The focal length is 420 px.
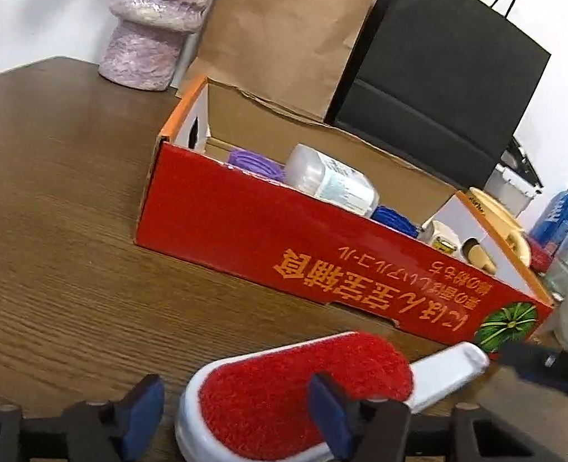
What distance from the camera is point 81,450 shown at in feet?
0.22

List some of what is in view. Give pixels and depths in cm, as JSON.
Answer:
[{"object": "black bag", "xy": [440, 74], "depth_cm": 52.0}, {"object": "vase", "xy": [155, 7], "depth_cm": 46.1}, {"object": "brown paper bag", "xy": [285, 25], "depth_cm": 53.2}, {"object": "red cardboard box", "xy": [323, 255], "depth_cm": 24.9}]

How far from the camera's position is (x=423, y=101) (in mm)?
539

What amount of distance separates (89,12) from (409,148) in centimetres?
54.3

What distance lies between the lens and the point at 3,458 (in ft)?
0.19

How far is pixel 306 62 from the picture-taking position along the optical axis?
1.791 feet

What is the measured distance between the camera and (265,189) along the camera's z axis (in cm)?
22.2

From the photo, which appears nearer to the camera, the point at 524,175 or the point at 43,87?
the point at 43,87

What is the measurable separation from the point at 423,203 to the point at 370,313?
246 mm

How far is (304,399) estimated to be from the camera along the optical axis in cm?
15.3

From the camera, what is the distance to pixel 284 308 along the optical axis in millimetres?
254

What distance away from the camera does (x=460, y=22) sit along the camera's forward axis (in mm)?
487

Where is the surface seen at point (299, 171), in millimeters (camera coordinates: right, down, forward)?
(15, -55, 382)

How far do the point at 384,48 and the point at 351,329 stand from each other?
402 millimetres

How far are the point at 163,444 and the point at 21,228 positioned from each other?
152mm

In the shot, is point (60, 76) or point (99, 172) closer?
point (99, 172)

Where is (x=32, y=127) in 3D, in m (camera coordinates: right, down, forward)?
(-0.220, -0.099, 0.316)

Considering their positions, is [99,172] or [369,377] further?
[99,172]
